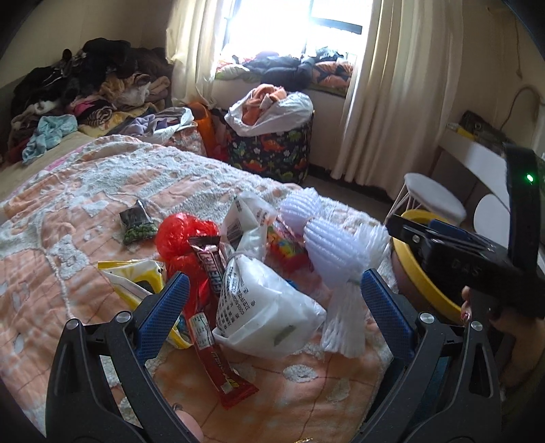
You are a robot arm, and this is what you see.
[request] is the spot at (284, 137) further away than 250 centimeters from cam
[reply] No.
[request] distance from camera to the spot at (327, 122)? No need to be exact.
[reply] About 128 centimeters.
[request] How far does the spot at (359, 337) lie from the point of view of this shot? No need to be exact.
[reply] About 15 centimeters.
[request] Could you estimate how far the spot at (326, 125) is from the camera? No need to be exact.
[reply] About 130 centimeters.
